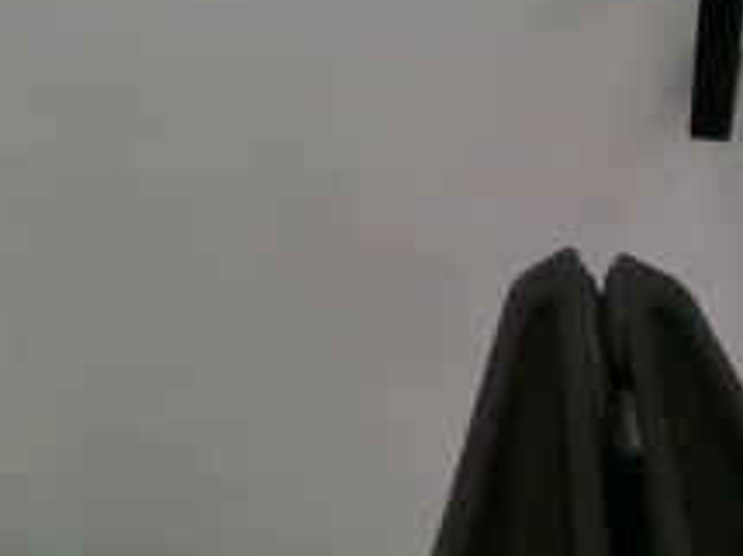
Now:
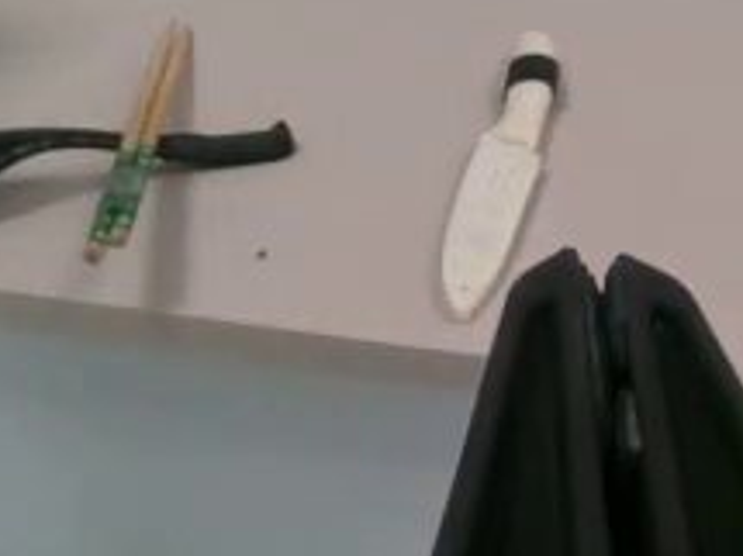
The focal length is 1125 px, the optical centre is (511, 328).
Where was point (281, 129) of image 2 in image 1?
out of view
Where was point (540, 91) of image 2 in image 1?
out of view
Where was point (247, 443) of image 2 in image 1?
out of view
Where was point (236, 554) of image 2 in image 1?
out of view
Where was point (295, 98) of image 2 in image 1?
out of view
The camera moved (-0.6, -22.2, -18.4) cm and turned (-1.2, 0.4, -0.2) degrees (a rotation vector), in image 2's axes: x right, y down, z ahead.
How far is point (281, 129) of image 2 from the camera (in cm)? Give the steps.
Match in image 1: out of view, so can't triangulate
Depth: about 46.0 cm
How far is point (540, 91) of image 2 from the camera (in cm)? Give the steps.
Match in image 1: out of view, so can't triangulate
Depth: about 48.5 cm
